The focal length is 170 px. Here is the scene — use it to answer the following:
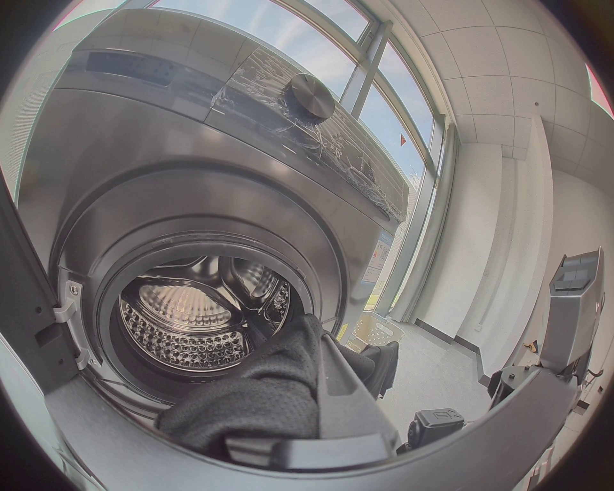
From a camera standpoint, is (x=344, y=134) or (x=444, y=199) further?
(x=444, y=199)

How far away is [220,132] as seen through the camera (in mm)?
119

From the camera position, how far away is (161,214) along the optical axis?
11.9cm

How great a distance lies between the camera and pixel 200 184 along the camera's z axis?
130mm

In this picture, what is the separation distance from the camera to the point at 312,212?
0.658ft

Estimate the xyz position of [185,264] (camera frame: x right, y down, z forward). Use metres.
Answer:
(-0.316, 0.052, 0.375)

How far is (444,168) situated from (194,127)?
2681 mm

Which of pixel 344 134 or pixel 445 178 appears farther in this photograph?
pixel 445 178

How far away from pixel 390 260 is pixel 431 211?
0.89m

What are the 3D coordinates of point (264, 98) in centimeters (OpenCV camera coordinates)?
(-3.9, -13.7, 12.1)

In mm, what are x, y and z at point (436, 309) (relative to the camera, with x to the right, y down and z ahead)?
(1646, 816, 1671)

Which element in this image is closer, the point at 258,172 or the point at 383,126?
the point at 258,172

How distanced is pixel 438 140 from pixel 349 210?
2.62 m

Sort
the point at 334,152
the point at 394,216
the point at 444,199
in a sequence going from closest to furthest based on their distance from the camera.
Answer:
the point at 334,152
the point at 394,216
the point at 444,199

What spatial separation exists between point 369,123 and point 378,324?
4.553 ft

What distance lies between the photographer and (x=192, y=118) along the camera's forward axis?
0.333 ft

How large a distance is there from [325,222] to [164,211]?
18.0 centimetres

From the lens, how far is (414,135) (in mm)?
1358

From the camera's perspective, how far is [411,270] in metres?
1.81

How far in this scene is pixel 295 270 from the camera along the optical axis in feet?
0.71

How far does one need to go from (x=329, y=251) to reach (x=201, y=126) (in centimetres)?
21.2

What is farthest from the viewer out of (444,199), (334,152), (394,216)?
(444,199)

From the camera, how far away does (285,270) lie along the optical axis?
205mm
